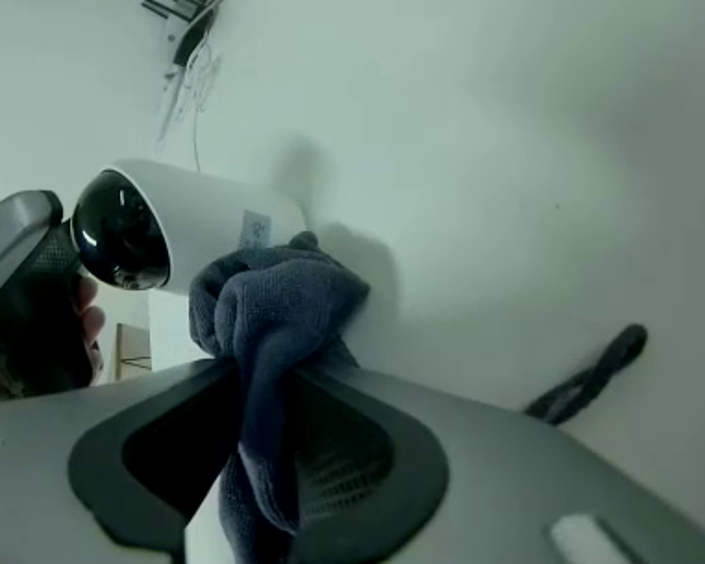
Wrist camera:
shallower of the spot at (341,148) and the spot at (210,113) ... the spot at (341,148)
shallower of the spot at (330,91) and the spot at (382,411) ... the spot at (382,411)
shallower of the spot at (71,49) and the spot at (259,152) ... the spot at (259,152)
measured distance the spot at (382,411) to the spot at (330,91) ... 14.7 cm
the spot at (191,169) depth from viewpoint ... 31.7 cm
